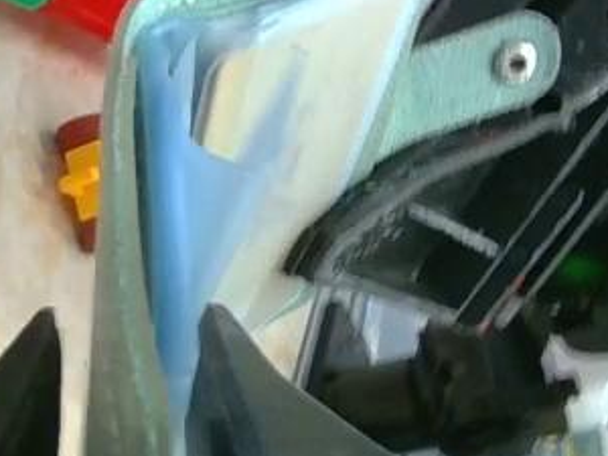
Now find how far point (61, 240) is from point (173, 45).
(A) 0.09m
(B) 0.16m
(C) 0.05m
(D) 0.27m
(D) 0.27m
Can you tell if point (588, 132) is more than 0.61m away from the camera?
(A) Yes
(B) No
(B) No
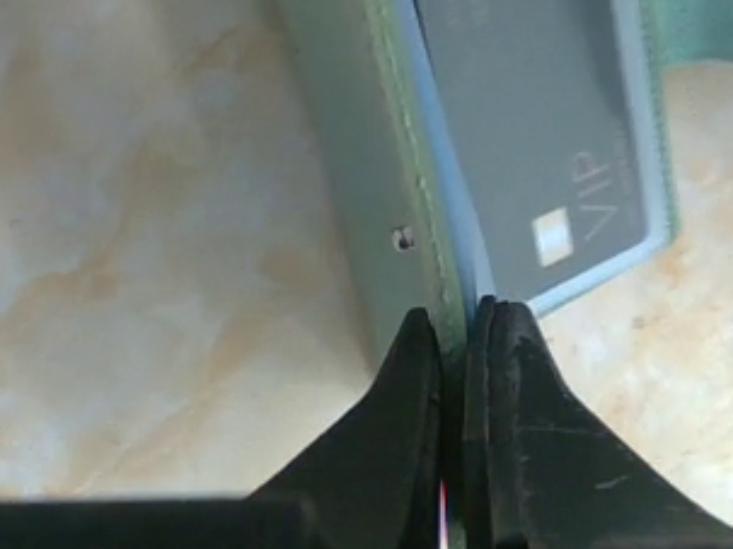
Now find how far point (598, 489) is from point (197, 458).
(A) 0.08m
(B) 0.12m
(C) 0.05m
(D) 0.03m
(B) 0.12m
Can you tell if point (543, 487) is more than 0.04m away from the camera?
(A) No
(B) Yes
(B) Yes
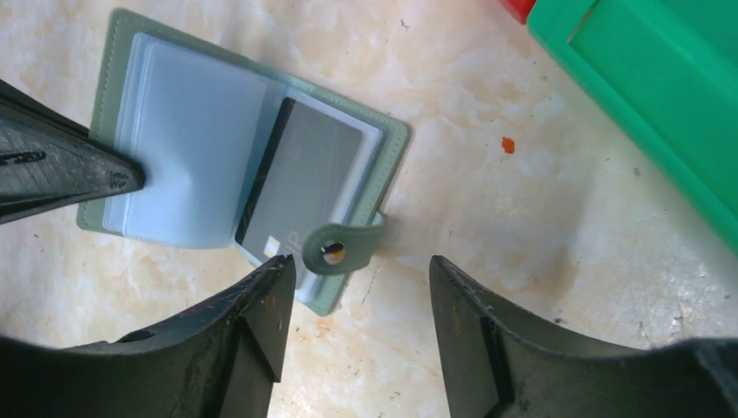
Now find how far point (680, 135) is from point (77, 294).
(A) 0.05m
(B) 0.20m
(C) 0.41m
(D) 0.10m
(C) 0.41m
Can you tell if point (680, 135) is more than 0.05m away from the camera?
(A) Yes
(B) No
(A) Yes
